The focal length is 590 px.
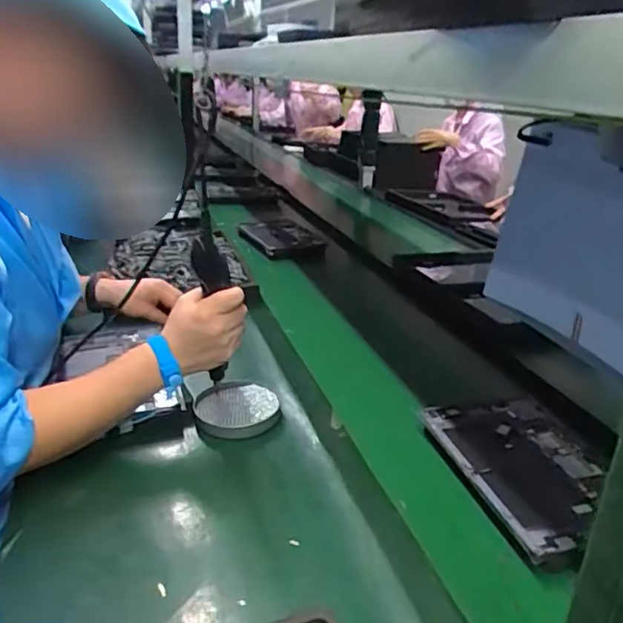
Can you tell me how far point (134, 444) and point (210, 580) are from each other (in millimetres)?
247

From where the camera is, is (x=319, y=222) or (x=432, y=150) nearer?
(x=319, y=222)

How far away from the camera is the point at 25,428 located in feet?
1.94

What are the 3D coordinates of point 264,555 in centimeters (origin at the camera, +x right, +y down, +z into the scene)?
(-4.6, 23.6, 56.6)

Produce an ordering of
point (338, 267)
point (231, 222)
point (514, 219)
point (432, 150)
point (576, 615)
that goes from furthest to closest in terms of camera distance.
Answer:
point (432, 150), point (231, 222), point (338, 267), point (514, 219), point (576, 615)

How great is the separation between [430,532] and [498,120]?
2003 millimetres

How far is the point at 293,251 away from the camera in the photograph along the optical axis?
1.40 m

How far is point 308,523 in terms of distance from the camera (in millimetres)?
591

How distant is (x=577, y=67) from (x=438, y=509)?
0.45 metres

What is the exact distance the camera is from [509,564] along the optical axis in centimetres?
55.0

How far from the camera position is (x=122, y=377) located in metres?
0.69

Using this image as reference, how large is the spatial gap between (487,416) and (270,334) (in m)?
0.39

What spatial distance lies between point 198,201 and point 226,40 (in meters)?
0.59

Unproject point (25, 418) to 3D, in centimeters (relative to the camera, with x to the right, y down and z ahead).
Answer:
(-28.8, 10.8, 59.0)

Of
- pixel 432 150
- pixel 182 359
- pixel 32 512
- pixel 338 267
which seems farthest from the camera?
pixel 432 150

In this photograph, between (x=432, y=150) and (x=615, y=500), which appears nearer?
(x=615, y=500)

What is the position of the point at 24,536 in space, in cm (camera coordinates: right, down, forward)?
(-28.9, 22.7, 59.0)

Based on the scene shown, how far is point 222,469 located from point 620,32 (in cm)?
58.7

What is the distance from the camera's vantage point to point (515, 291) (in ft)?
3.21

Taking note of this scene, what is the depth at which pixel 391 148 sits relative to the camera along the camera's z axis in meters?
2.36

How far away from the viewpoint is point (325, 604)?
502 mm

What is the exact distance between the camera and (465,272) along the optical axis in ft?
4.68

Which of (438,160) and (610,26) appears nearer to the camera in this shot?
(610,26)
